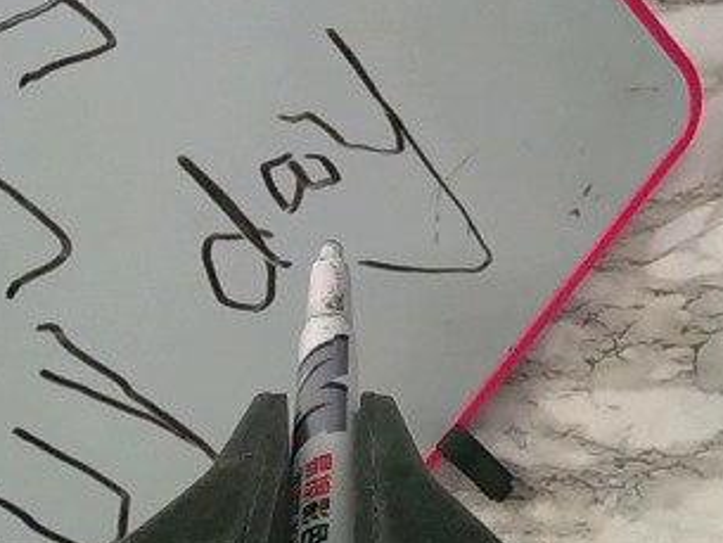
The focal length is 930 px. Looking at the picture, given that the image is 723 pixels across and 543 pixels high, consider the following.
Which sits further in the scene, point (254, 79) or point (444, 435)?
point (444, 435)

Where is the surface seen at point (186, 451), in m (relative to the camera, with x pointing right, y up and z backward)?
(-0.064, -0.065, -0.337)

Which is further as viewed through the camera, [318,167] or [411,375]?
[411,375]

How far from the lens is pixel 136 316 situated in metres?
0.320

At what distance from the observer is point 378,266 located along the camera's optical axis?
0.342m

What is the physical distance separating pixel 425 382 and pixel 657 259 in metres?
0.114

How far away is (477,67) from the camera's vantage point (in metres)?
0.335

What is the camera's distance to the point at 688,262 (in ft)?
1.252

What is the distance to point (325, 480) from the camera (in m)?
0.118

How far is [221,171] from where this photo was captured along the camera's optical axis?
0.315 metres

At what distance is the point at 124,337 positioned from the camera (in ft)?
1.053

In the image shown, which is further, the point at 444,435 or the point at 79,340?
the point at 444,435

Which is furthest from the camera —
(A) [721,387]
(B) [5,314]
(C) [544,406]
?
(C) [544,406]

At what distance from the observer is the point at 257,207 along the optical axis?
322mm

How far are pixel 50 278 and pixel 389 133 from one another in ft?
0.412

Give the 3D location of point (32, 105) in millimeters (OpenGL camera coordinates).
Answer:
(-103, 52, -293)

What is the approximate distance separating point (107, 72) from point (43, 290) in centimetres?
7.5

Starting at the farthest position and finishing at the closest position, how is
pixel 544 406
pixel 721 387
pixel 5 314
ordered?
pixel 544 406
pixel 721 387
pixel 5 314

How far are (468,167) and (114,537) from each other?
183mm

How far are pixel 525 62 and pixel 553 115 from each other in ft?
0.077

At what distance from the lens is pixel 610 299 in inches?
15.34

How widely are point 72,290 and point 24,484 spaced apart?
0.072m

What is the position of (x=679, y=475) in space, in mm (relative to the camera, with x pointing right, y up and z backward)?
(120, -77, -347)
